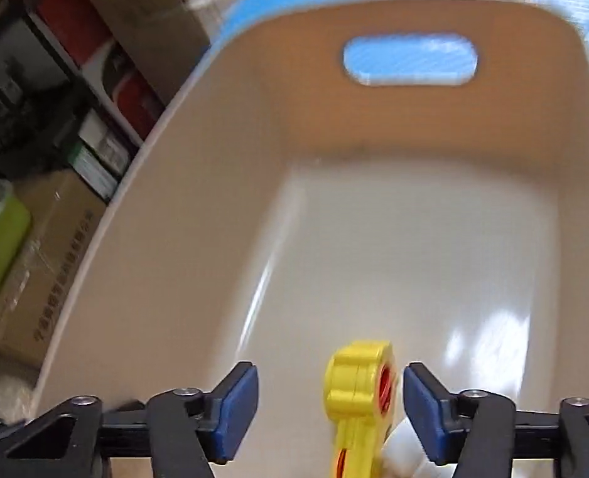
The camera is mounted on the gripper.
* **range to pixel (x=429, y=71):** 36.4 centimeters
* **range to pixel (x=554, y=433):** 7.7 centimeters
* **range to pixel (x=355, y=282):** 28.0 centimeters
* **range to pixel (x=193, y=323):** 25.7 centimeters
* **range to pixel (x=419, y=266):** 27.0 centimeters
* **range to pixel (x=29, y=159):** 93.1 centimeters
